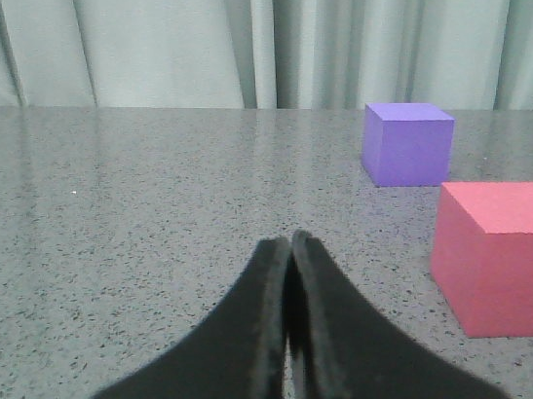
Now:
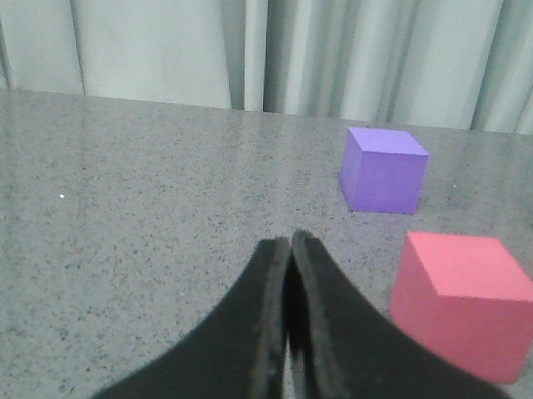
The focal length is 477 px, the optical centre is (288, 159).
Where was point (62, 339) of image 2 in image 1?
[75, 319]
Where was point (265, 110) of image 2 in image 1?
[279, 107]
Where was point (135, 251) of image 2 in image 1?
[152, 235]
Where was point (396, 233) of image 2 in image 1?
[428, 203]
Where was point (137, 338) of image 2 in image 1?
[156, 314]
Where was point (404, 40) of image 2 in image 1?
[416, 24]
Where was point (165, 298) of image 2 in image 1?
[184, 275]
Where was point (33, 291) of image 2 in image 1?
[44, 277]
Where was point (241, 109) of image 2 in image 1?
[254, 108]
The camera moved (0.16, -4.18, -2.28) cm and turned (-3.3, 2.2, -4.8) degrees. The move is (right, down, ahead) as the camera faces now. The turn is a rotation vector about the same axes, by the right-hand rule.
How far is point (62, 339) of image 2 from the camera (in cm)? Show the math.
Same point in image 1: (75, 319)
Lens distortion: small
With the camera's turn undone = (75, 319) rotated by (3.3, -2.2, 4.8) degrees = (45, 273)
Parallax in y = 273 - 339 = -66 px
Pixels from centre = 273 - 159 = 114 px
Depth = (focal length * move down - pixels from centre * move ahead) / parallax = (477 * (-4.18) - 114 * (-2.28)) / (-66) = (-1993.86 - (-259.92)) / (-66) = -1733.94 / (-66) = 26.3 cm
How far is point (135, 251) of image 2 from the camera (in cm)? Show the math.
Same point in image 1: (152, 235)
Lens distortion: small
With the camera's turn undone = (152, 235) rotated by (3.3, -2.2, 4.8) degrees = (128, 195)
Parallax in y = 195 - 251 = -56 px
Pixels from centre = 195 - 159 = 36 px
Depth = (focal length * move down - pixels from centre * move ahead) / parallax = (477 * (-4.18) - 36 * (-2.28)) / (-56) = (-1993.86 - (-82.08)) / (-56) = -1911.78 / (-56) = 34.1 cm
